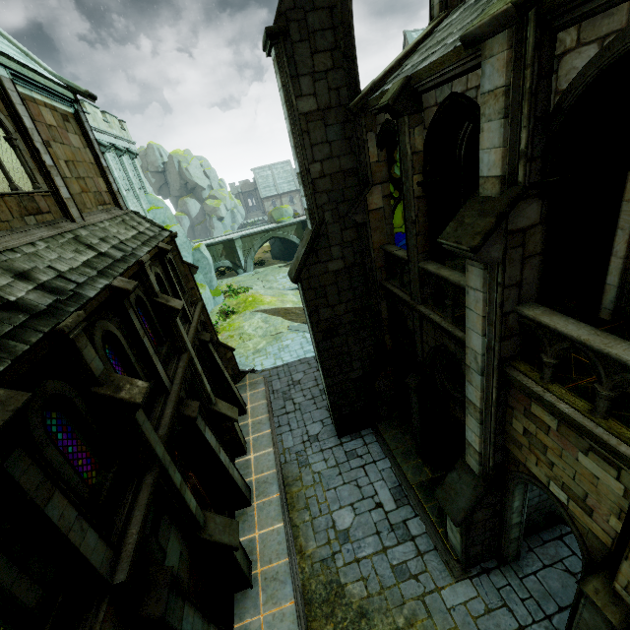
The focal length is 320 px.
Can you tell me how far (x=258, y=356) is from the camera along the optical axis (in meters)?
21.6

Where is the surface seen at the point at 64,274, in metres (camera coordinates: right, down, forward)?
(-5.41, -0.88, 6.80)

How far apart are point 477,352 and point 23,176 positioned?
37.9 ft

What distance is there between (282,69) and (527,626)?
1535cm

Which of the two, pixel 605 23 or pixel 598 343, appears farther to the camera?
pixel 598 343

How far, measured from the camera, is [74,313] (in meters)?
5.83

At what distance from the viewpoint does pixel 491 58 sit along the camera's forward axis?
431cm

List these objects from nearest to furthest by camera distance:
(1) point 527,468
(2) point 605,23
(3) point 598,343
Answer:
1. (2) point 605,23
2. (3) point 598,343
3. (1) point 527,468

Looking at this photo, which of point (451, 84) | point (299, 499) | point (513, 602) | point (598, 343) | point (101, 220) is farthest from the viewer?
point (299, 499)

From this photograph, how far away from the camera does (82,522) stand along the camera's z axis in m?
4.69

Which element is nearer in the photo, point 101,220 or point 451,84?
point 451,84

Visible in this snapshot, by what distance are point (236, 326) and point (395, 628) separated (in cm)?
2049

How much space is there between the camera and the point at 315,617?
8.60 metres

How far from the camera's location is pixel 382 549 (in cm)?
973

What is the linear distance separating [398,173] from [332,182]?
4358cm

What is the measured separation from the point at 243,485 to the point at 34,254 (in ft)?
31.7

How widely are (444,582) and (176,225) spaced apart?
2763 centimetres

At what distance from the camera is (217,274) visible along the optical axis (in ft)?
142

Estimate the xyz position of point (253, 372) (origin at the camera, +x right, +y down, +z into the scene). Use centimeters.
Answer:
(-387, 362, 1983)

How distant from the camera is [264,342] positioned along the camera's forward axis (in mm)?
23297

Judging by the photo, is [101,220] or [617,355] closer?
[617,355]

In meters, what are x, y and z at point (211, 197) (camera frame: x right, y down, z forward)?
(-21.20, -24.02, 64.31)

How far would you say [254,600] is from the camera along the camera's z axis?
898 cm
